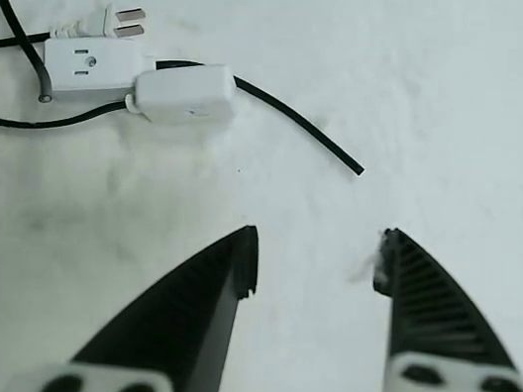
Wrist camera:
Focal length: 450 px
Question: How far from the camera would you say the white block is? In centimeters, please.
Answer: 21.9

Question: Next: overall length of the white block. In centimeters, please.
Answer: 5.8

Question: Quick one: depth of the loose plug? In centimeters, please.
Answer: 23.3

